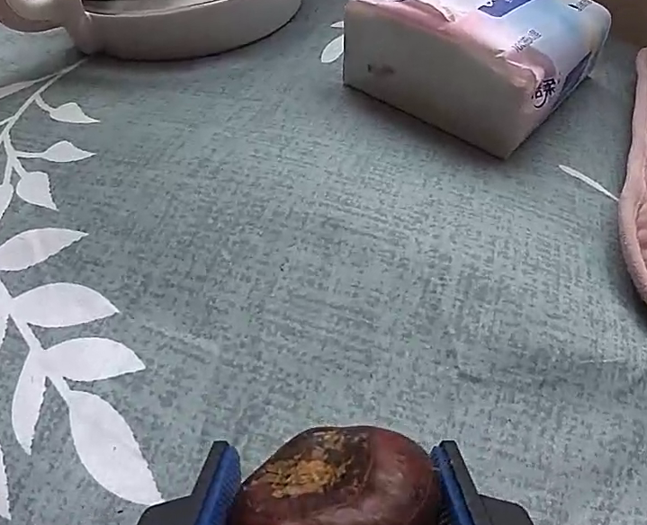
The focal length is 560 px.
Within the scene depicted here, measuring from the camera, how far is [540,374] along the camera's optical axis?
0.484ft

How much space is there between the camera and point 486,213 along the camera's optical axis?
0.191m

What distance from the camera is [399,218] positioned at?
0.608 feet

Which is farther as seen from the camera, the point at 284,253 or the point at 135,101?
the point at 135,101

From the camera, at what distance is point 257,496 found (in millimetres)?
97

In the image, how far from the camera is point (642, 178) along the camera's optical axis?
191 mm

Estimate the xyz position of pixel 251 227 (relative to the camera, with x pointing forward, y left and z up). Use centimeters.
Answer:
(18.2, 2.4, 1.2)

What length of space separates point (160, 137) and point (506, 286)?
147mm

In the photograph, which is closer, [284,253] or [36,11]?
[284,253]

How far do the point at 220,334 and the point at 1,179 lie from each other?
0.129m

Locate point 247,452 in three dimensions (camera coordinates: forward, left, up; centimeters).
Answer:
(13.4, 1.9, -4.8)

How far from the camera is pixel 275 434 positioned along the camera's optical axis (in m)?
0.138

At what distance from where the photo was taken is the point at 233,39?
0.944ft

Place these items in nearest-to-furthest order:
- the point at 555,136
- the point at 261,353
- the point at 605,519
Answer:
the point at 605,519
the point at 261,353
the point at 555,136

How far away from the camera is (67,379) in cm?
14.5

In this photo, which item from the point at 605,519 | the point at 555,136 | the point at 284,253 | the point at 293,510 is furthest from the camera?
the point at 555,136

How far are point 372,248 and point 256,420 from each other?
6.7 cm

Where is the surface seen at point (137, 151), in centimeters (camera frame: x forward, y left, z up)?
(21.2, 7.5, 4.6)

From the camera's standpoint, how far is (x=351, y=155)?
211 millimetres

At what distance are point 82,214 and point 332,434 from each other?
0.431ft

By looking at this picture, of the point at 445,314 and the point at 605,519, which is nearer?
the point at 605,519

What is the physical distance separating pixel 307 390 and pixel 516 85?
14.1cm

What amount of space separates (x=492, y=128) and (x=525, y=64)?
30 millimetres
